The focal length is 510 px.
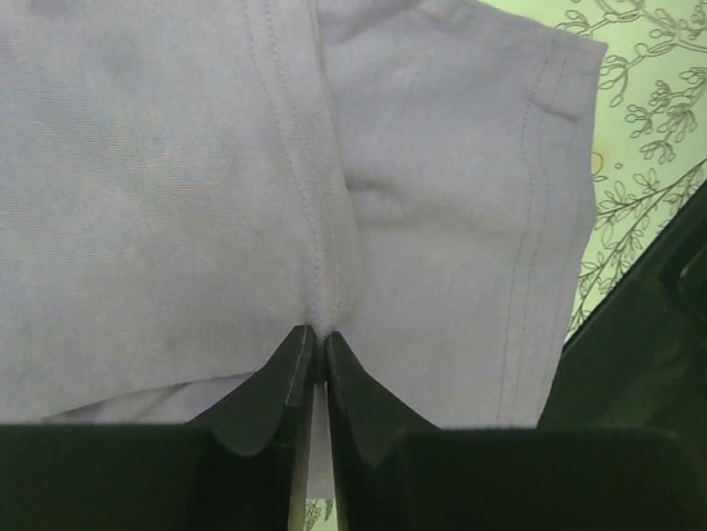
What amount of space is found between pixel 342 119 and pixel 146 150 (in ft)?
0.202

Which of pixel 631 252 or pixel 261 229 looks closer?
pixel 261 229

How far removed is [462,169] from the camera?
0.176 metres

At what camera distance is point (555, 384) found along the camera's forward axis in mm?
217

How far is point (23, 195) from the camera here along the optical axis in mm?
139

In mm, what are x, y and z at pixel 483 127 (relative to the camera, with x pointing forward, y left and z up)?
(179, -45, 48)

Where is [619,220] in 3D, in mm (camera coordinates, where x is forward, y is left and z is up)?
(207, -106, 18)

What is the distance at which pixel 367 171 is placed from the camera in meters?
0.167

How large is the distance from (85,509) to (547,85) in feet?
0.632

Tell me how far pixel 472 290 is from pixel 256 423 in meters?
0.128

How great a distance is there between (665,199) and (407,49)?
0.407 ft

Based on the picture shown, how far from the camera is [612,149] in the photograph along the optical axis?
199mm

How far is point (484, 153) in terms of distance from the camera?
17.9 cm

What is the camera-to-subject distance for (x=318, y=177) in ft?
0.522

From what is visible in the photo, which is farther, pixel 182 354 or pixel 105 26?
pixel 182 354

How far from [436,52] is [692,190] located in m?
0.124

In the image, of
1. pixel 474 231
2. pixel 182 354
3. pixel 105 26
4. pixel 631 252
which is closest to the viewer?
pixel 105 26

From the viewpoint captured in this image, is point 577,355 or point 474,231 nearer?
point 474,231

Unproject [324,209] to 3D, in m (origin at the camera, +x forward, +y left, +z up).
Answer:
(0.161, 0.009, 0.018)

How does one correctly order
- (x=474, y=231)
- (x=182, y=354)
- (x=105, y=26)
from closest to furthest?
(x=105, y=26)
(x=182, y=354)
(x=474, y=231)

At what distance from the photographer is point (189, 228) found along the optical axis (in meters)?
0.152

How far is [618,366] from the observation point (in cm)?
22.3

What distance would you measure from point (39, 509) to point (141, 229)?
130 millimetres
